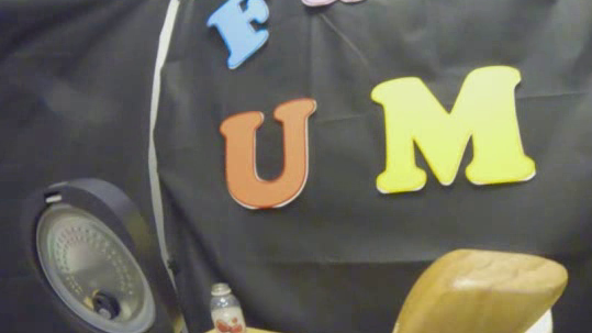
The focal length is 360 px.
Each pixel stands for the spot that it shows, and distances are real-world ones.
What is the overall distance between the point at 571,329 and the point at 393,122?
26.61 inches

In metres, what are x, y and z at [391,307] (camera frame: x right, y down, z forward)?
(0.203, 0.360, 0.714)

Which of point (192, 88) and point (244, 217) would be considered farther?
point (192, 88)

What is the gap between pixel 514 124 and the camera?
2.117ft

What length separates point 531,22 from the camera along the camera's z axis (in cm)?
65.2

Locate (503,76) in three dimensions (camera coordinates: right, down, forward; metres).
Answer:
(0.448, -0.252, 0.678)

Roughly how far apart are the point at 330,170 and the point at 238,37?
623mm

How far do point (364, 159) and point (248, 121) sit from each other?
37.2cm

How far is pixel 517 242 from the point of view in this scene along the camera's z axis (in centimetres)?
59.5

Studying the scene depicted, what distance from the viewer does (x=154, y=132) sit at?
1150mm

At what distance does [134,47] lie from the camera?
1.079 metres

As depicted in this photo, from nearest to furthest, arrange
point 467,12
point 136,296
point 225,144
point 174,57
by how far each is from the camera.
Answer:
point 136,296, point 467,12, point 225,144, point 174,57

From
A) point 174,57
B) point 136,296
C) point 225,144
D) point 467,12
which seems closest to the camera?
point 136,296

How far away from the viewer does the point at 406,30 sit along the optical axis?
81.6 cm

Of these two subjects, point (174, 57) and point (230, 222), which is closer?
point (230, 222)

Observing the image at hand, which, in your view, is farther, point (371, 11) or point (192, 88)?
point (192, 88)

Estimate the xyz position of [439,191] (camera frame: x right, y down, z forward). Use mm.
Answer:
(308, 59, 709)

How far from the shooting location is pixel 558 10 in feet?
2.003

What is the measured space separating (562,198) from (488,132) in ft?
0.757

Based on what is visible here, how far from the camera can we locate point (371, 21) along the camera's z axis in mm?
869

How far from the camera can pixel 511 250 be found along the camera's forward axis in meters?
0.600

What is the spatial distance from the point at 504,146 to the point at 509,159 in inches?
1.37

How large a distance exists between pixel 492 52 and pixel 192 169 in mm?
901
